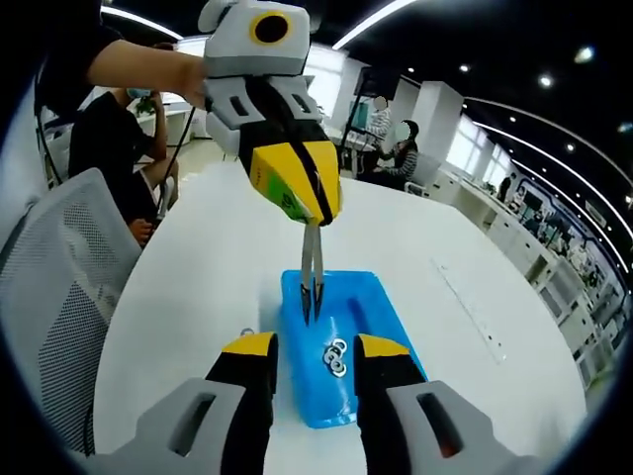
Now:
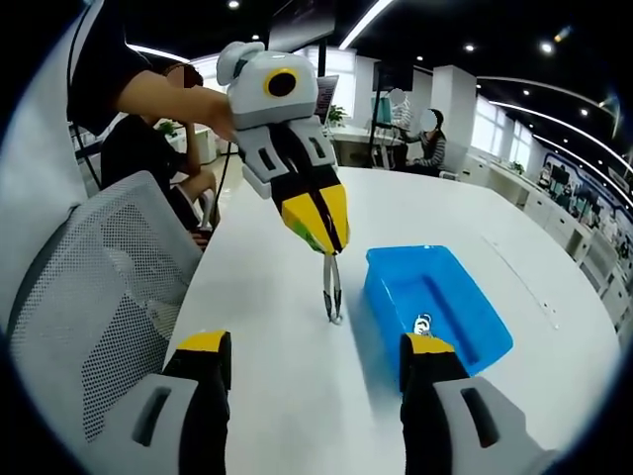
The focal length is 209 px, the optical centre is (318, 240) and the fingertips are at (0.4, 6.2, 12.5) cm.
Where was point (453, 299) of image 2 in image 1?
[376, 328]
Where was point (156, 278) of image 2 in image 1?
[99, 275]
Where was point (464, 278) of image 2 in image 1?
[387, 308]
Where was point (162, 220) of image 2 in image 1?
[107, 217]
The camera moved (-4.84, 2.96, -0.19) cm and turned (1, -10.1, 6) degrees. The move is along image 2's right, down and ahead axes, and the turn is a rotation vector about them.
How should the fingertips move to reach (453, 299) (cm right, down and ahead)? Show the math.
Same point in image 1: (376, 328)
Lens distortion: too large to triangulate
Depth by eye ~ 21.7 cm
Right of the camera ~ 17.1 cm
Down from the camera ~ 7.4 cm
From the fingertips = (right, down, depth) - fingertips = (17.1, 7.4, 21.7) - (0.4, 6.2, 12.5) = (16.7, 1.2, 9.2) cm
Is that point where the fingertips would close? no
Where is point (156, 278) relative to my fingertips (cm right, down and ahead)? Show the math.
Same point in image 1: (99, 275)
Lens distortion: too large to triangulate
Depth by eye ~ 21.7 cm
Right of the camera ~ -21.8 cm
Down from the camera ~ 5.1 cm
From the fingertips = (right, down, depth) - fingertips = (-21.8, 5.1, 21.7) - (0.4, 6.2, 12.5) = (-22.2, -1.1, 9.2) cm
Is that point where the fingertips would close? no
